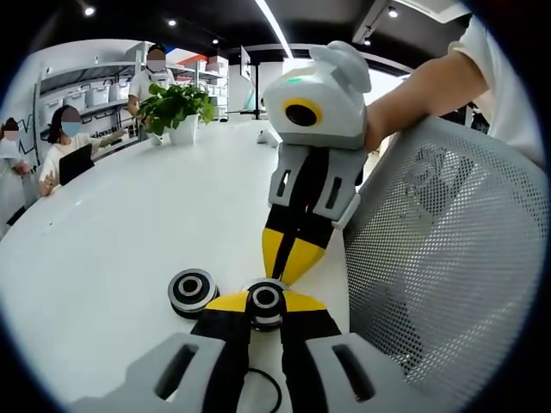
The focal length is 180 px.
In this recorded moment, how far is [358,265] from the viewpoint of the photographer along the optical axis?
0.608 ft

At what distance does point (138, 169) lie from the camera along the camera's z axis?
1.448ft

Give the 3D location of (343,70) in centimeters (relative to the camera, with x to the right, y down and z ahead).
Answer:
(4.5, -8.8, 8.4)

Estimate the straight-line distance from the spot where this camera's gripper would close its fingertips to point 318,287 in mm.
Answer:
54

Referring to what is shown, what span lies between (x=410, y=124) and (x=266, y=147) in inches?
19.47

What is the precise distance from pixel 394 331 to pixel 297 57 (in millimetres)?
6241

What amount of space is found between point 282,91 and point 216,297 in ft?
0.498

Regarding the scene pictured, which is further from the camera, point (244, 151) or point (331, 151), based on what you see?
point (244, 151)

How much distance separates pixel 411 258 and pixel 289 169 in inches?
5.62

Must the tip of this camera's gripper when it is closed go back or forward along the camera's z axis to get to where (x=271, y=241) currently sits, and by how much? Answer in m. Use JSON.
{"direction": "forward", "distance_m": 0.034}

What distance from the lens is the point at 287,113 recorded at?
10.6 cm

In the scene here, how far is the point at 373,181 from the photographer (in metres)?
0.221

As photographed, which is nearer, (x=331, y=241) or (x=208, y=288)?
(x=208, y=288)

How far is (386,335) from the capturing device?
101 millimetres

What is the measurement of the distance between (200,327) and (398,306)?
0.154 metres

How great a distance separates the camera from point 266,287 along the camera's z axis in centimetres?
12.8

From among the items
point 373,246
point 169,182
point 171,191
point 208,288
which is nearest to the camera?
point 208,288

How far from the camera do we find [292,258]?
137 millimetres

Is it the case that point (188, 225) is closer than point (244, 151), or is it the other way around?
point (188, 225)

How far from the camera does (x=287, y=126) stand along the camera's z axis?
0.395ft

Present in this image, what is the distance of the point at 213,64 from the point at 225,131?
384.1 cm

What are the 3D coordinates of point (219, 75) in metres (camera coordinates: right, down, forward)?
(-1.265, -3.231, 3.372)

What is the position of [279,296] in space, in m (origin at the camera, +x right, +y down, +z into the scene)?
(0.006, 0.064, 0.122)

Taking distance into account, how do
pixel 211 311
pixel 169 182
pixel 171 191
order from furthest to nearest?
pixel 169 182 > pixel 171 191 > pixel 211 311

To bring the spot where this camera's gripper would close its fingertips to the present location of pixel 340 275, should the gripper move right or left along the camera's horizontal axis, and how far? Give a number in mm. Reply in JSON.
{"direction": "right", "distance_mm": 64}

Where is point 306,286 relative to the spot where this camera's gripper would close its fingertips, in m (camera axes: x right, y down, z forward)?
(0.028, 0.012, 0.036)

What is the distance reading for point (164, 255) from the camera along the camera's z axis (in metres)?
0.172
